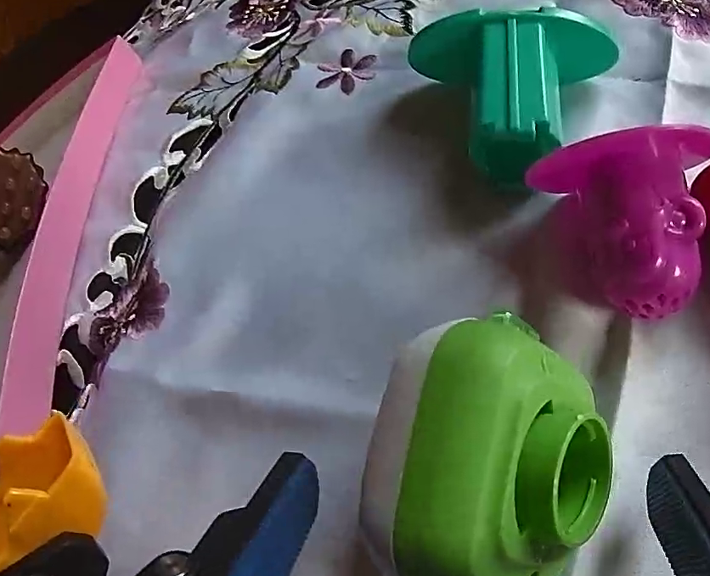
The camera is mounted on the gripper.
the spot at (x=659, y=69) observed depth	16.5 centimeters.
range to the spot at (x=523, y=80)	14.5 centimeters.
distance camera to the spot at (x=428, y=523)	8.3 centimeters.
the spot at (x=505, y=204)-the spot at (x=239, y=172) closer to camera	The spot at (x=505, y=204).
